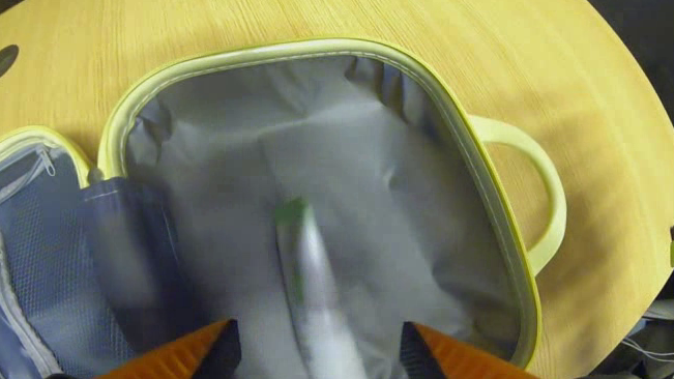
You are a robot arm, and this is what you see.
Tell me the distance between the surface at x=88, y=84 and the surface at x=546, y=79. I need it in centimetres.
54.2

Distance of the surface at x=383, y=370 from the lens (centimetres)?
21.4

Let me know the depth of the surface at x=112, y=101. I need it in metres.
0.243

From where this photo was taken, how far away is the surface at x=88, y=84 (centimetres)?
24.1

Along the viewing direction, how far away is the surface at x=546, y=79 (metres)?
0.361

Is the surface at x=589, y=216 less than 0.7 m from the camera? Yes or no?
yes

